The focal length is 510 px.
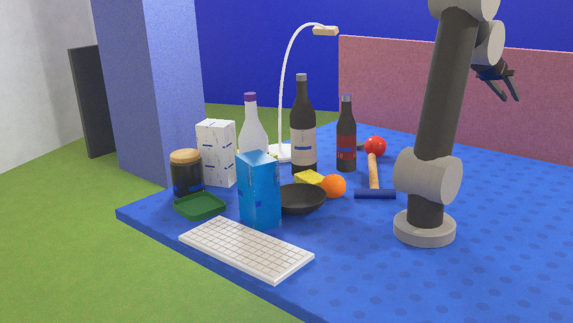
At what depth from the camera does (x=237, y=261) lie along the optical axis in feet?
3.548

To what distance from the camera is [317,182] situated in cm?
140.2

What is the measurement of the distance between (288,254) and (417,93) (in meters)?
0.936

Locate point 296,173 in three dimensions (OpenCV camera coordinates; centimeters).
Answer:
(2.8, 3.4, 146.7)

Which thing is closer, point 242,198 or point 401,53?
point 242,198

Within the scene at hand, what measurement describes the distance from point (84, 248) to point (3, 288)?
37.6 centimetres

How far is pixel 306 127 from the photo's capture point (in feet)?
4.773

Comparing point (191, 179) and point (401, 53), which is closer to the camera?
point (191, 179)

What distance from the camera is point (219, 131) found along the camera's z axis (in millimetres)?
1410

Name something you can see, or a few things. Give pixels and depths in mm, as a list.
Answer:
- keyboard [247,249]: 1121 mm
- box [258,190]: 1182 mm
- bowl [301,198]: 1366 mm

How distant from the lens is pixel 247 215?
1.248m

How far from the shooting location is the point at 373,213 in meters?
1.290

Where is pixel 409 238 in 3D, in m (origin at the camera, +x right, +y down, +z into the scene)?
(0.271, 0.168, 1.129)

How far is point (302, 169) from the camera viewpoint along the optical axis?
150.1cm

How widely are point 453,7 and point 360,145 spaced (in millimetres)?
715

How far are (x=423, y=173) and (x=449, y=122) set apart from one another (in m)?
0.121

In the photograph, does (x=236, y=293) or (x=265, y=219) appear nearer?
(x=265, y=219)

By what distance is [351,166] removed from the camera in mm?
1532
